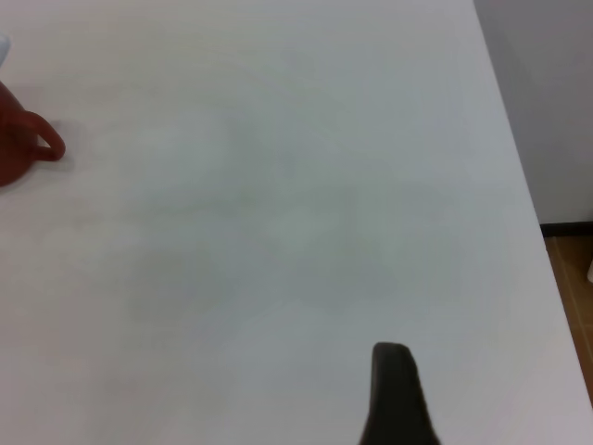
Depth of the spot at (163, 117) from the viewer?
About 23.4 in.
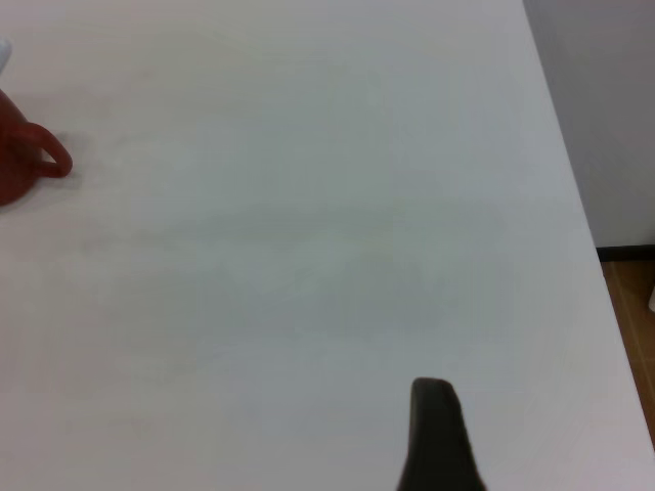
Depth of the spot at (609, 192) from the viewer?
About 51.1 in.
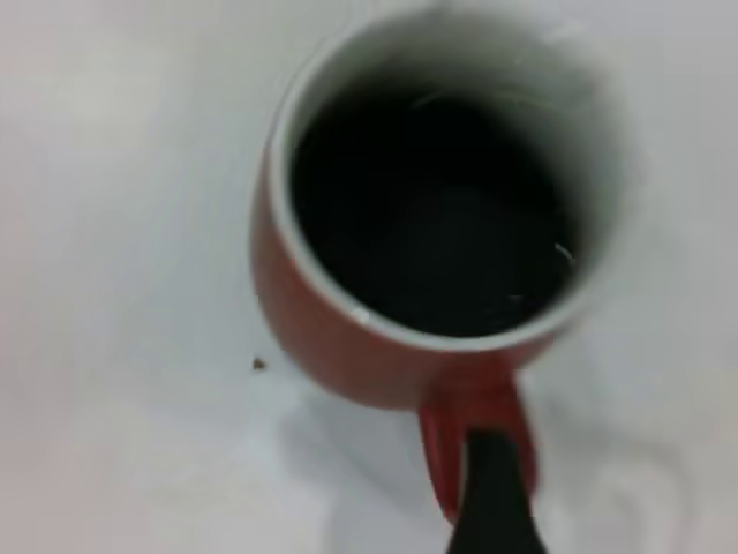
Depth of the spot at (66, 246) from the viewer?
About 8.8 in.
